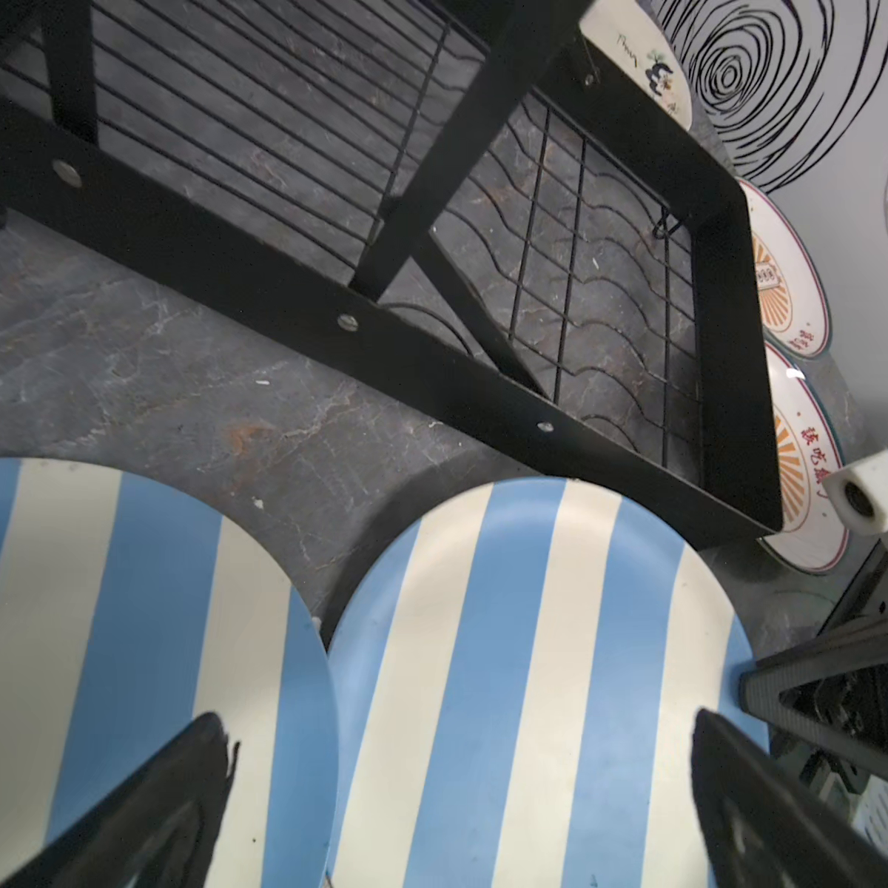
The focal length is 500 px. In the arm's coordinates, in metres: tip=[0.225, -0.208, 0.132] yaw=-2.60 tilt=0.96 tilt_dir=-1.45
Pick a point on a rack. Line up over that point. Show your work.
Rack: pixel (262, 146)
Spot straight below the gripper: (300, 700)
Gap right in the image ≈ -0.047 m
Gap up in the image ≈ 0.236 m
Image right, in the arm's axes = (cos(yaw), sin(yaw)) = (cos(-2.60), sin(-2.60)) = (-0.857, -0.516)
Image up, in the arm's axes = (-sin(yaw), cos(yaw)) = (0.516, -0.857)
Move = gap right × image right + gap up × image up = -0.047 × (-0.857, -0.516) + 0.236 × (0.516, -0.857) = (0.162, -0.178) m
Goal = tip + move = (0.225, -0.208) + (0.162, -0.178) = (0.387, -0.386) m
Length of the move = √(0.162² + (-0.178)²) = 0.241 m
Lined up to begin with (within 0.02 m)? 0.241 ≥ 0.02, so no
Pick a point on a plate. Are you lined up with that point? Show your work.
Plate: pixel (538, 639)
Spot straight below the gripper: (300, 700)
Gap right in the image ≈ 0.100 m
Gap up in the image ≈ 0.020 m
Image right, in the arm's axes = (cos(yaw), sin(yaw)) = (cos(-2.60), sin(-2.60)) = (-0.857, -0.516)
Image up, in the arm's axes = (-sin(yaw), cos(yaw)) = (0.516, -0.857)
Move = gap right × image right + gap up × image up = 0.100 × (-0.857, -0.516) + 0.020 × (0.516, -0.857) = (-0.075, -0.069) m
Goal = tip + move = (0.225, -0.208) + (-0.075, -0.069) = (0.150, -0.277) m
Length of the move = √((-0.075)² + (-0.069)²) = 0.102 m
Lined up (within 0.02 m)? 0.102 ≥ 0.02, so no
